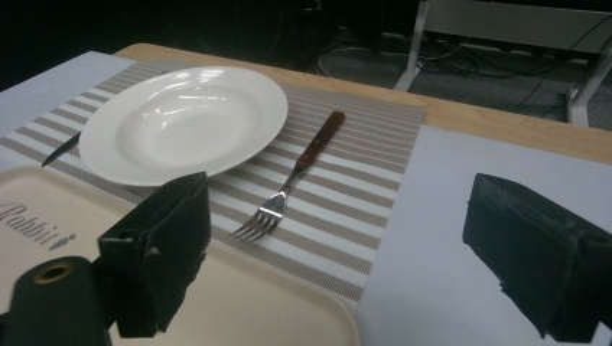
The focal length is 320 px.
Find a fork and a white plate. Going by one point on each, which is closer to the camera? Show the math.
Fork: at (260, 225), depth ≈ 26.8 cm
White plate: at (188, 123), depth ≈ 36.9 cm
Depths: 26.8 < 36.9
Closer to the camera: fork
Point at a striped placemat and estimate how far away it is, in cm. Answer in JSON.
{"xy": [322, 247], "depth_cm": 25.2}
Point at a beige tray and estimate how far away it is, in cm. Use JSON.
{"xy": [248, 306], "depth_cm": 21.7}
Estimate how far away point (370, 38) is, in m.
1.66
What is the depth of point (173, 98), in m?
0.39
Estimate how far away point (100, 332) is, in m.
0.04
